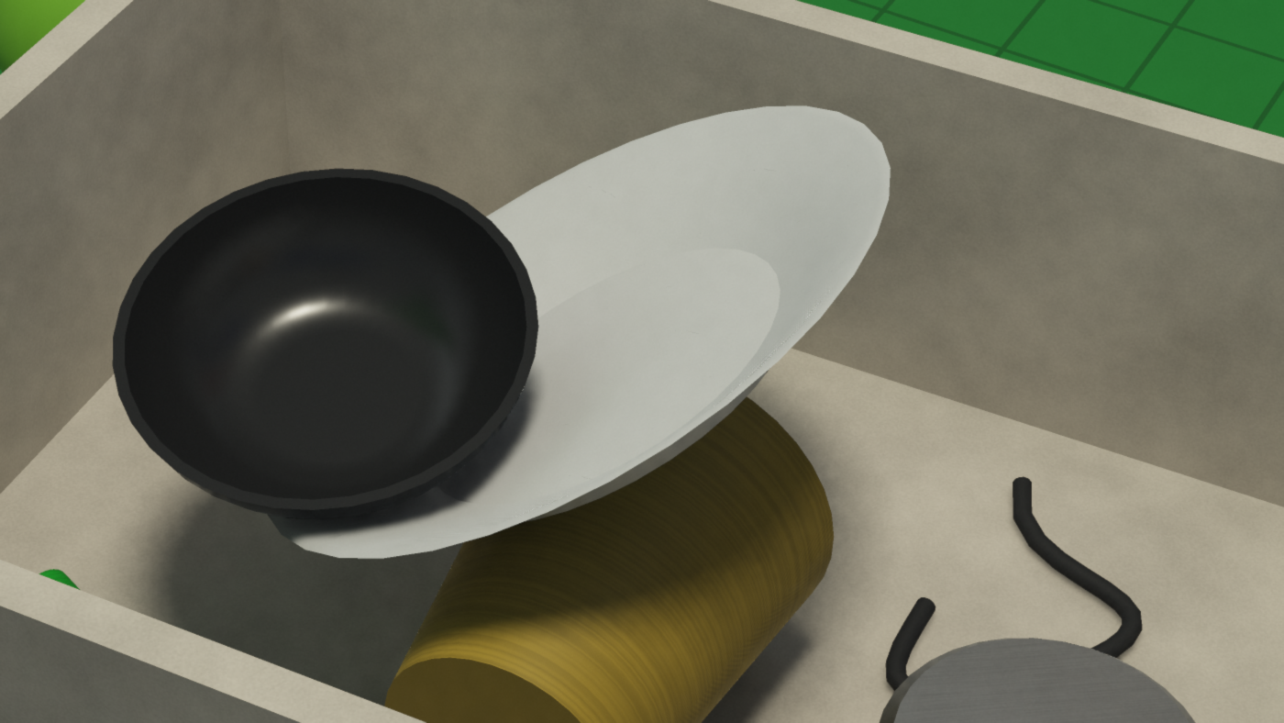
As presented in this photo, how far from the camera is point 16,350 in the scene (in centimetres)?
77.3

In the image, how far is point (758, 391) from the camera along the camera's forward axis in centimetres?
83.5

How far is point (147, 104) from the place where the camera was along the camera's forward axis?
2.622 ft

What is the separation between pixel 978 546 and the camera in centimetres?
78.7

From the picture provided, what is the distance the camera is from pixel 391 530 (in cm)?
66.2

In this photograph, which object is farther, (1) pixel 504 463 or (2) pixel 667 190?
(2) pixel 667 190

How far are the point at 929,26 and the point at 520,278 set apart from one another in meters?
0.342

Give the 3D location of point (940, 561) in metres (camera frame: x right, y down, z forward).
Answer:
(0.085, 0.057, 0.782)

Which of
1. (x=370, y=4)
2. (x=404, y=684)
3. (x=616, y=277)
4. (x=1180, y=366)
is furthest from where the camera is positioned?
(x=370, y=4)

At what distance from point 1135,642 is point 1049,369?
0.092m

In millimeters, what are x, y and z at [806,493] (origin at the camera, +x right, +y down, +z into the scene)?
(42, 34, 704)

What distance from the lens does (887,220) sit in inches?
31.65

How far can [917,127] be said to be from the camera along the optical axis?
2.557 ft

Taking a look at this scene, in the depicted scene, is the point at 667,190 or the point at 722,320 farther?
the point at 667,190

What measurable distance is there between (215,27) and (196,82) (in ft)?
0.057

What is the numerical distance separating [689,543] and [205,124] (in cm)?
24.6

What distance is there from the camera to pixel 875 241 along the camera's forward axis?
2.660 feet
